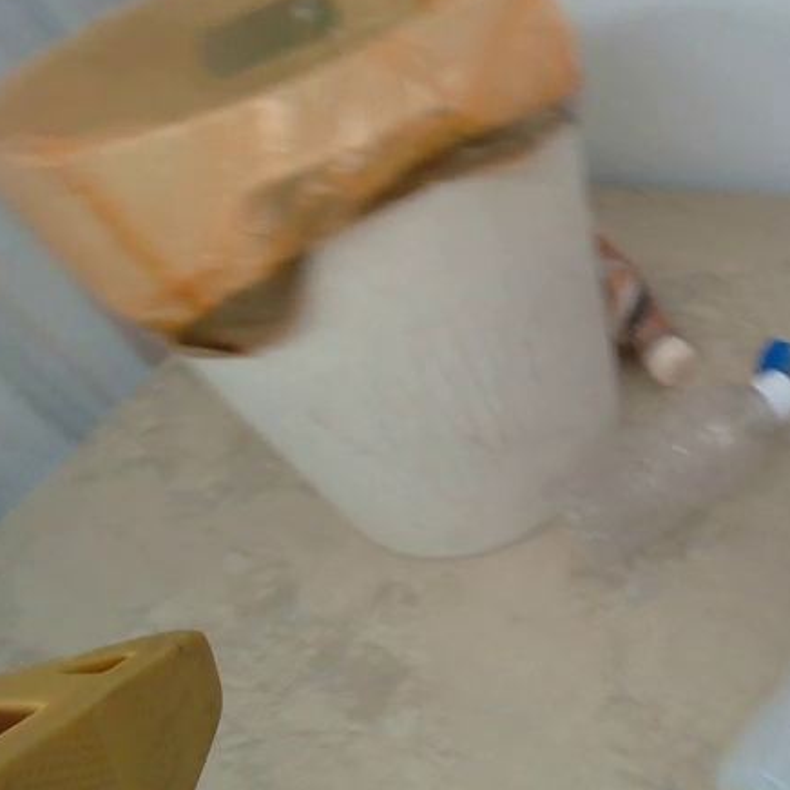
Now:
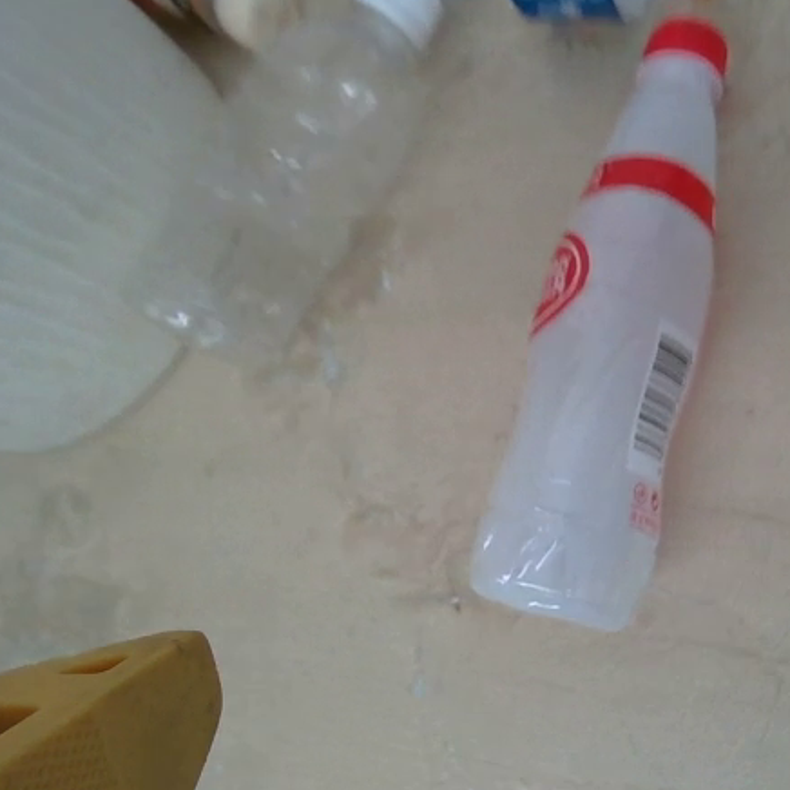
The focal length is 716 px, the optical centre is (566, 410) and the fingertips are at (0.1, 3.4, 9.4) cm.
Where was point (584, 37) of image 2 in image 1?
out of view
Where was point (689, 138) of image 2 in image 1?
out of view
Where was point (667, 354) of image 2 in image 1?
out of view
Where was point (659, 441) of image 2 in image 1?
out of view
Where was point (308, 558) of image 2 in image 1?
[563, 713]
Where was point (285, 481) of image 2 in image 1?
[568, 650]
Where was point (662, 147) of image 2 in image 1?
out of view
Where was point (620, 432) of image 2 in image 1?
out of view
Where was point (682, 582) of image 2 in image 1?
out of view
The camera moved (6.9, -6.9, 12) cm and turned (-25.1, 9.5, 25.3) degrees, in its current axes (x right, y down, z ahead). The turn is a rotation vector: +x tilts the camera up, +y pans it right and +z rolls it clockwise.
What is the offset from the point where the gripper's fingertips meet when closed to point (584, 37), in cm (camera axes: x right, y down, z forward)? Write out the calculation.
In image 1: out of view, so can't triangulate
Estimated depth ≈ 28.8 cm
Right of the camera = (x − centre x) × depth / focal length = (584 − 566) × 28.8 / 716 = 0.7 cm
Down from the camera = (y − centre y) × depth / focal length = (37 − 410) × 28.8 / 716 = -15.0 cm
From the fingertips = (right, down, depth) − fingertips = (0.7, -15.0, 28.8) − (0.1, 3.4, 9.4) = (0.6, -18.4, 19.4) cm
Would the fingertips close on that exact spot? no
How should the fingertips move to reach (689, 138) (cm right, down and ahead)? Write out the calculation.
In image 1: out of view, so can't triangulate
Estimated depth ≈ 23.3 cm
Right of the camera = (x − centre x) × depth / focal length = (689 − 566) × 23.3 / 716 = 4.0 cm
Down from the camera = (y − centre y) × depth / focal length = (138 − 410) × 23.3 / 716 = -8.9 cm
From the fingertips = (right, down, depth) − fingertips = (4.0, -8.9, 23.3) − (0.1, 3.4, 9.4) = (3.9, -12.3, 13.9) cm
Would the fingertips close on that exact spot? no
